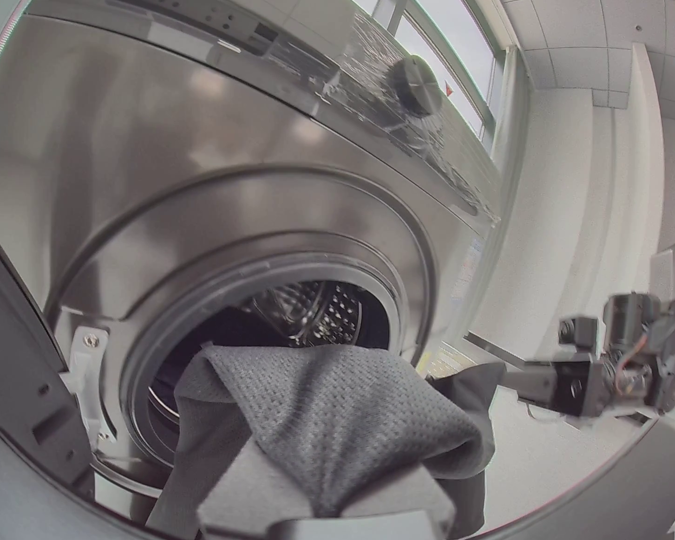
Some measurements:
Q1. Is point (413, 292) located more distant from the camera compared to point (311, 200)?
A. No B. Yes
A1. B.

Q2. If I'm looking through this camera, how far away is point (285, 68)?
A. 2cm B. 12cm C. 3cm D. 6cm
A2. B.

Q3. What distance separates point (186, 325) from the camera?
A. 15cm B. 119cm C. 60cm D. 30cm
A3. A.

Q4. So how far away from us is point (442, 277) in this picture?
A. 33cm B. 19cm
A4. A.

